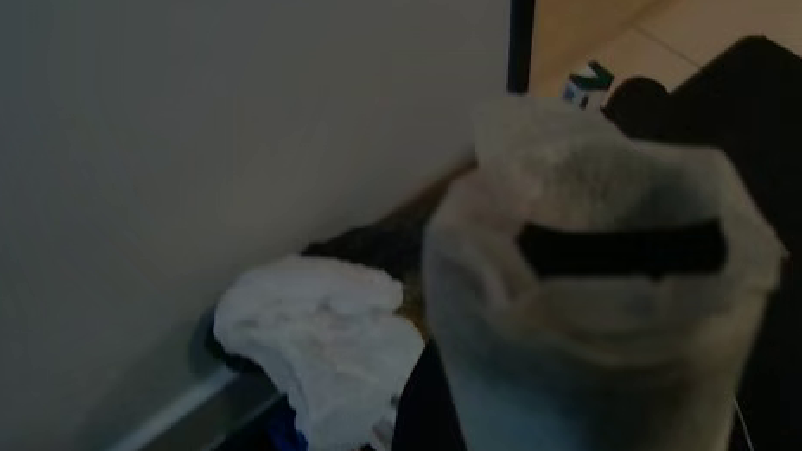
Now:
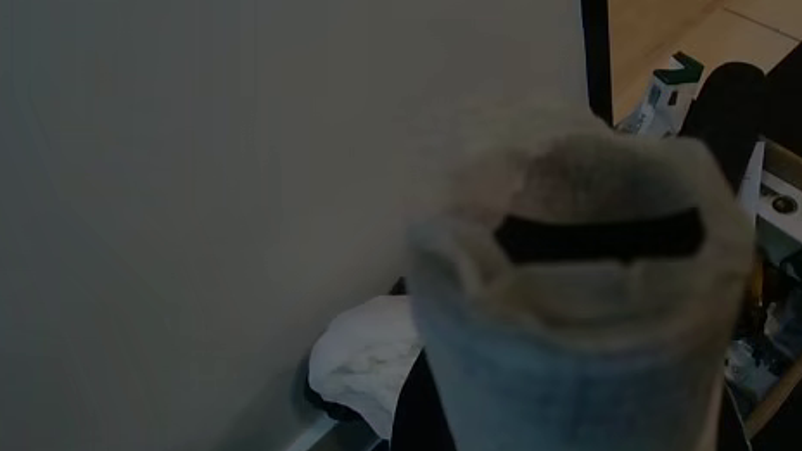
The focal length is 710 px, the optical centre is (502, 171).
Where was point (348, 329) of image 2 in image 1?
[258, 284]
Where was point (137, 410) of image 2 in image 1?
[34, 345]
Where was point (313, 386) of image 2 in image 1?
[217, 336]
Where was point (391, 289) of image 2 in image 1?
[303, 250]
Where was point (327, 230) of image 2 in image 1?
[248, 187]
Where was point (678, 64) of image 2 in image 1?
[592, 73]
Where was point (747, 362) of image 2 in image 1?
hidden
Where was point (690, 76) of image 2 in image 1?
[601, 85]
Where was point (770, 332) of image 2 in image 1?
hidden
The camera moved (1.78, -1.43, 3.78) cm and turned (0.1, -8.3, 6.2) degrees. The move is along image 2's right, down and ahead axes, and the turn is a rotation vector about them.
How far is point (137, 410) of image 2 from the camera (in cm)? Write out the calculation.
In image 1: (34, 345)
Lens distortion: small
With the camera's turn undone = (34, 345) rotated by (-0.1, 8.3, -6.2) degrees = (188, 373)
Parallax in x = 188 - 137 = 51 px
Pixels from centre = 188 - 502 = -314 px
Depth = (focal length * move right - pixels from centre * move ahead) / parallax = (710 * 1.78 - (-314) * 3.78) / 51 = (1263.8 - (-1186.92)) / 51 = 2450.72 / 51 = 48.1 cm
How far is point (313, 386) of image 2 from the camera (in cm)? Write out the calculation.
In image 1: (217, 336)
Lens distortion: small
With the camera's turn undone = (217, 336) rotated by (-0.1, 8.3, -6.2) degrees = (349, 353)
Parallax in x = 349 - 313 = 36 px
Pixels from centre = 349 - 502 = -153 px
Depth = (focal length * move right - pixels from centre * move ahead) / parallax = (710 * 1.78 - (-153) * 3.78) / 36 = (1263.8 - (-578.34)) / 36 = 1842.14 / 36 = 51.2 cm
